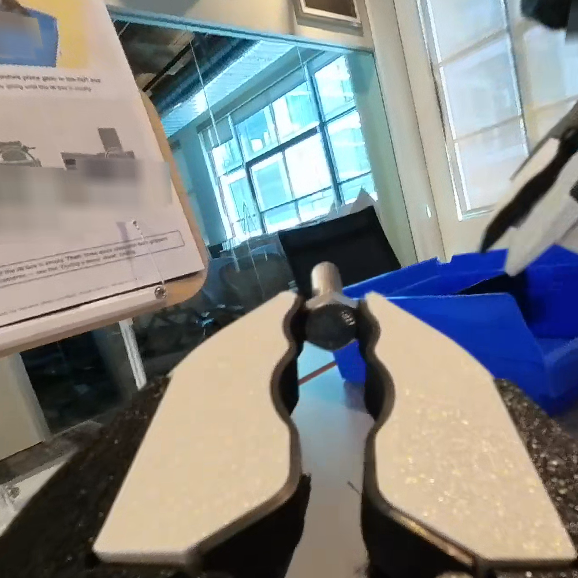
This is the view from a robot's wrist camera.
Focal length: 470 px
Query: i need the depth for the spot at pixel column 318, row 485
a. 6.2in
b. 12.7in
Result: b.
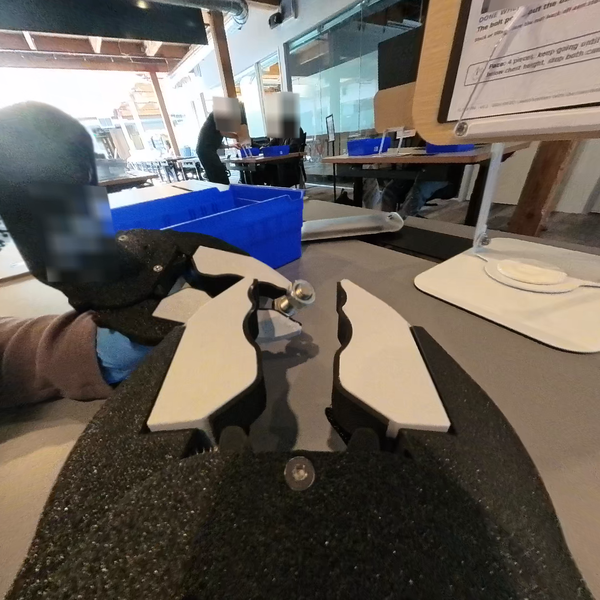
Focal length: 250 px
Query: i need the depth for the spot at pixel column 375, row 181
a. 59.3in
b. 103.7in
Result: b.
